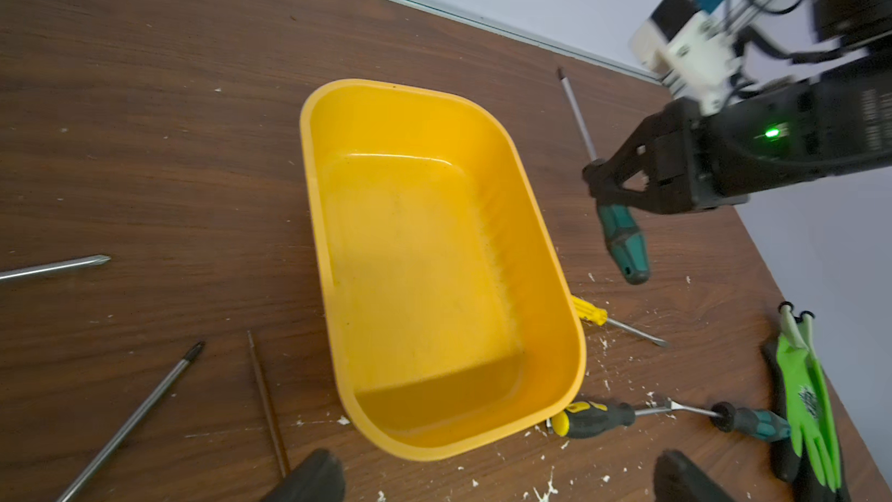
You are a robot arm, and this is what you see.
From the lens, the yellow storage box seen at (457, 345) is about 28.3 centimeters away.
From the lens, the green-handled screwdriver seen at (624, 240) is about 31.1 centimeters away.
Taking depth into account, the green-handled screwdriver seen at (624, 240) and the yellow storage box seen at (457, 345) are 16.1 centimeters apart.
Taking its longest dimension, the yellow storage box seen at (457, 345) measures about 24.9 centimeters.
